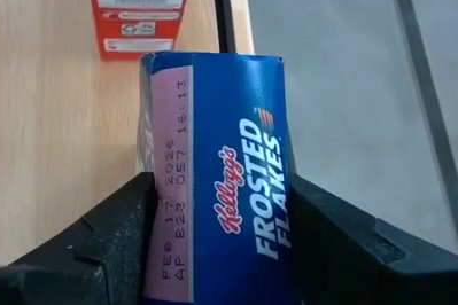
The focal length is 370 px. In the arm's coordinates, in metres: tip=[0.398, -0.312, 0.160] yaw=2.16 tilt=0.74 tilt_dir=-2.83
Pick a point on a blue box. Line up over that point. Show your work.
Blue box: at (220, 194)
Spot straight below the gripper: (227, 191)
Offset right in the image ≈ -0.010 m
Offset up in the image ≈ -0.006 m
Image right, in the arm's axes = (cos(yaw), sin(yaw)) = (cos(2.16), sin(2.16)) = (-0.556, 0.831)
Image up, in the arm's axes = (-sin(yaw), cos(yaw)) = (-0.831, -0.556)
Move = offset right × image right + offset up × image up = -0.010 × (-0.556, 0.831) + (-0.006) × (-0.831, -0.556) = (0.011, -0.005) m
New position = tip + move = (0.398, -0.312) + (0.011, -0.005) = (0.409, -0.317) m
Length of the move = √(0.011² + (-0.005)²) = 0.012 m
Lined up to begin with (within 0.02 m)? 0.012 < 0.02, so yes
